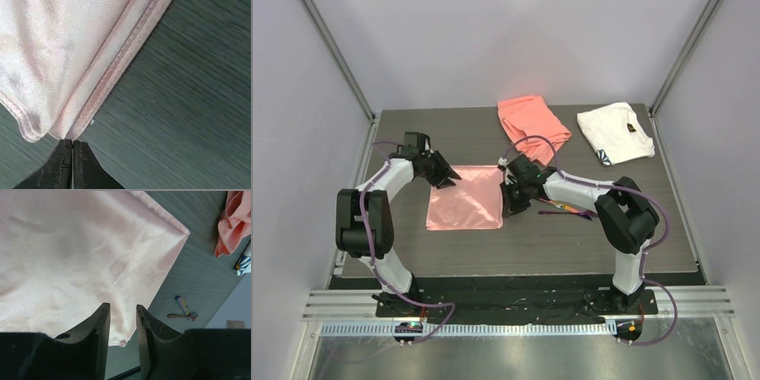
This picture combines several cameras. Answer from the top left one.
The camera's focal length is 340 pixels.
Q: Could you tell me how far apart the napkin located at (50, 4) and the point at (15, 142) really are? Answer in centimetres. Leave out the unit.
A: 9.4
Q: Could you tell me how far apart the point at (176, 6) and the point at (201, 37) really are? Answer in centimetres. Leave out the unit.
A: 1.6
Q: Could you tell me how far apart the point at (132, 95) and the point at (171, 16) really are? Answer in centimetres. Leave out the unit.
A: 4.1
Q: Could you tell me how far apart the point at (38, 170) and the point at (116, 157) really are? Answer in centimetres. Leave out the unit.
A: 8.3
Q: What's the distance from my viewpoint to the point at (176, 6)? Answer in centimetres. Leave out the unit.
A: 14.1
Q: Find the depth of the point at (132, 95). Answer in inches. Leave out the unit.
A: 6.4
